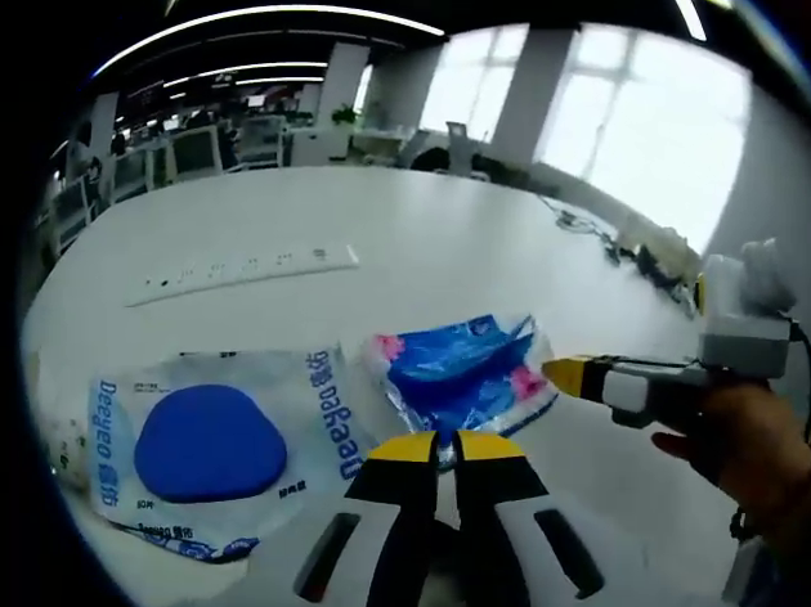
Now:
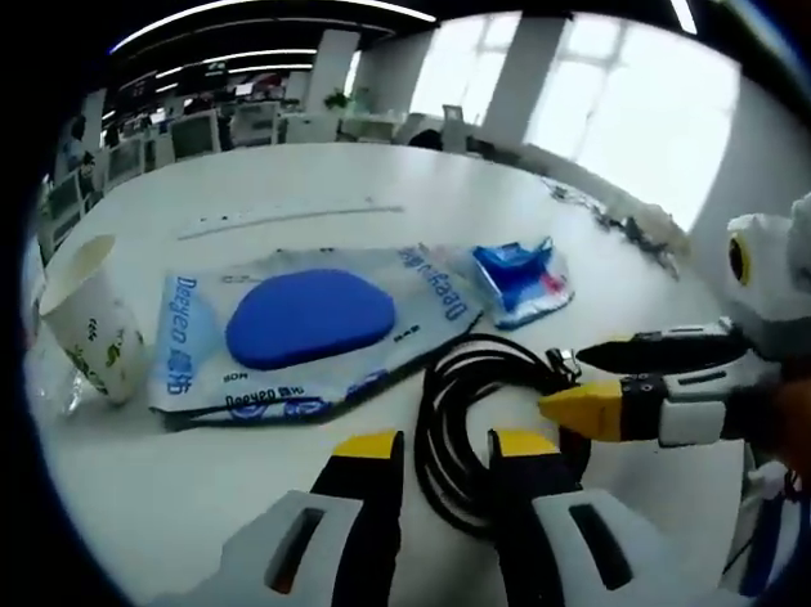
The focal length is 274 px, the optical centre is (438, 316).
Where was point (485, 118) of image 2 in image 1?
[494, 135]
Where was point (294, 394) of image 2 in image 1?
[185, 536]
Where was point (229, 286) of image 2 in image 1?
[141, 395]
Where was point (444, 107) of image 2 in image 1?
[448, 124]
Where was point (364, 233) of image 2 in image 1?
[293, 312]
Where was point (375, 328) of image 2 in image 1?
[259, 477]
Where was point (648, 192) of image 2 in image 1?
[660, 212]
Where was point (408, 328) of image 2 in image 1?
[295, 482]
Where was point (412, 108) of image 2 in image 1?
[422, 124]
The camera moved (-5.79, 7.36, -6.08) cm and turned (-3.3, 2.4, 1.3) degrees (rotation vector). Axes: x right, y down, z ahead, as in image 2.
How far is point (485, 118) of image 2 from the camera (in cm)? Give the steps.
Match in image 1: (494, 135)
Lens distortion: too large to triangulate
Depth by eye ≈ 244.9 cm
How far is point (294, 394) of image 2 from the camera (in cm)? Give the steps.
Match in image 1: (185, 536)
Lens distortion: too large to triangulate
Depth by eye ≈ 11.6 cm
